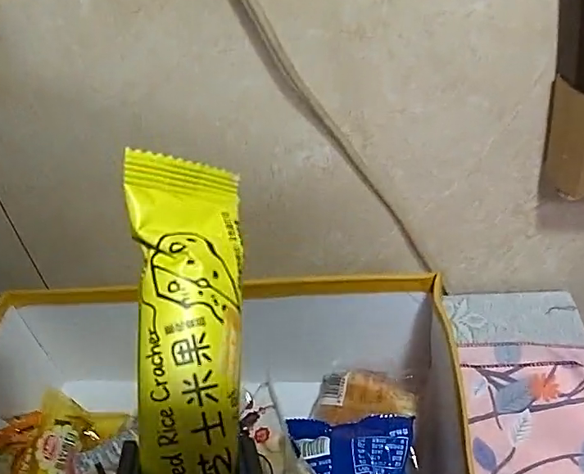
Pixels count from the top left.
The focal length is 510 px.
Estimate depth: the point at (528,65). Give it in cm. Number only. 33.2
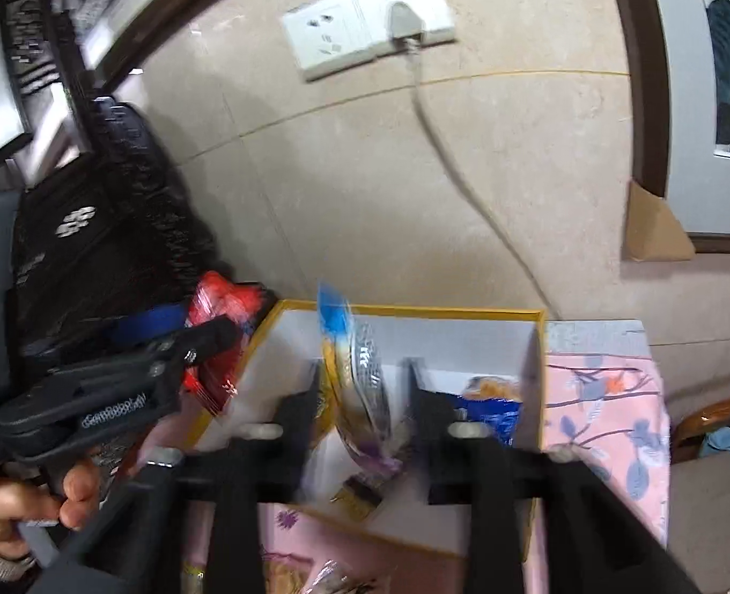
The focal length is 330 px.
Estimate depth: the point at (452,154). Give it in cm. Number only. 32.3
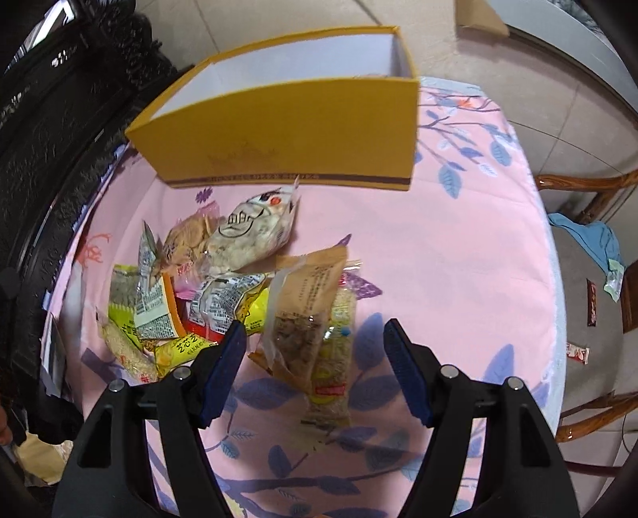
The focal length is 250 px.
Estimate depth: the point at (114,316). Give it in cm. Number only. 21.2
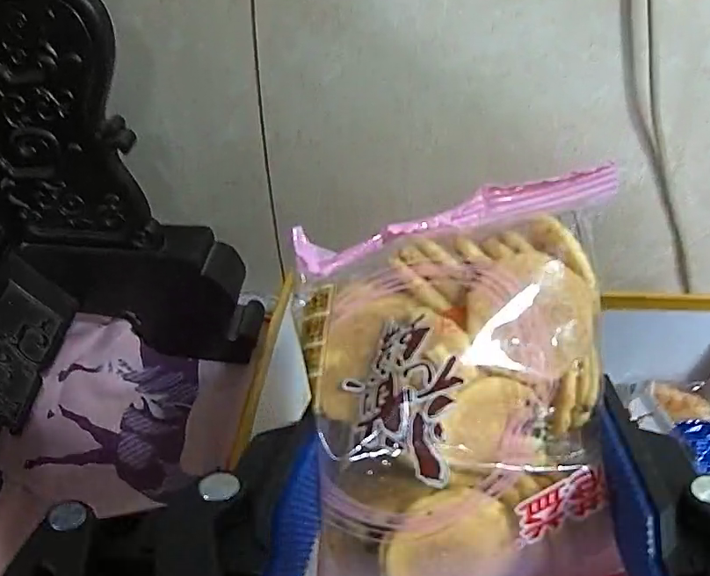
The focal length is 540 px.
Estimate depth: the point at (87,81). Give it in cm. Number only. 28.5
